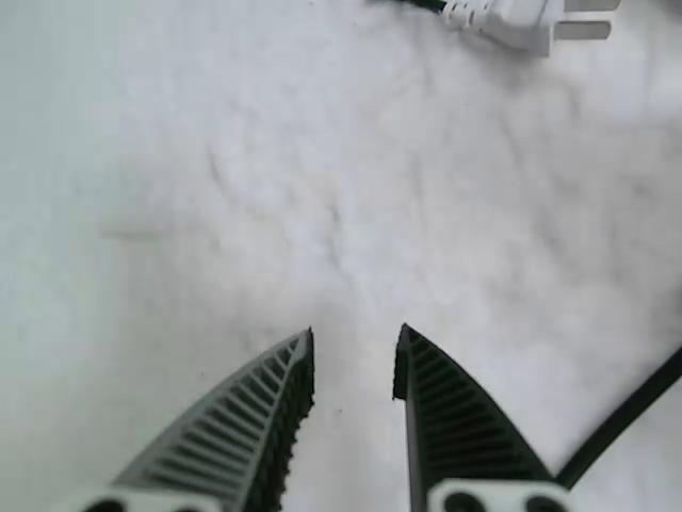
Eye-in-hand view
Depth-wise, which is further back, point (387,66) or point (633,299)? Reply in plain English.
Of point (387,66) and point (633,299), the one with the larger depth is point (387,66).
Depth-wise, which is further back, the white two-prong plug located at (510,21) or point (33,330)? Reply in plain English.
Of the white two-prong plug located at (510,21) and point (33,330), the one with the larger depth is point (33,330).
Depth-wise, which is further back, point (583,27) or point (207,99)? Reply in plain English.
Of point (583,27) and point (207,99), the one with the larger depth is point (207,99).
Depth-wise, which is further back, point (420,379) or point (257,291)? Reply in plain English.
Of point (420,379) and point (257,291), the one with the larger depth is point (257,291).
